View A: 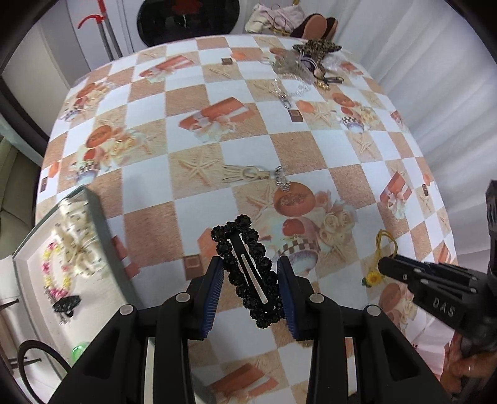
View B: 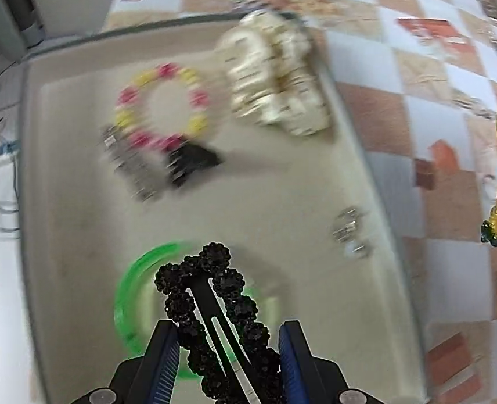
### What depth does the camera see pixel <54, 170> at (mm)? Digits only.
218

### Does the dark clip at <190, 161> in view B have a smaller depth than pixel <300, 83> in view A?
Yes

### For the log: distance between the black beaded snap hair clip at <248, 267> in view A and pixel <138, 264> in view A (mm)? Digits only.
137

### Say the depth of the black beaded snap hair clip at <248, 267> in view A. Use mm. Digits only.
118

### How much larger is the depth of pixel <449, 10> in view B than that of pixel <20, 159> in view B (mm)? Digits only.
175

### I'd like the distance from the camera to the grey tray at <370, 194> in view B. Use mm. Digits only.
217

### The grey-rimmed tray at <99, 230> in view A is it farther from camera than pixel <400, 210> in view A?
No

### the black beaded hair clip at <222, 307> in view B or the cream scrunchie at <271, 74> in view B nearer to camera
black beaded hair clip

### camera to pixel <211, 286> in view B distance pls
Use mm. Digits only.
119

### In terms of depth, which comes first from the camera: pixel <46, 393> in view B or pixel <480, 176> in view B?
pixel <46, 393> in view B

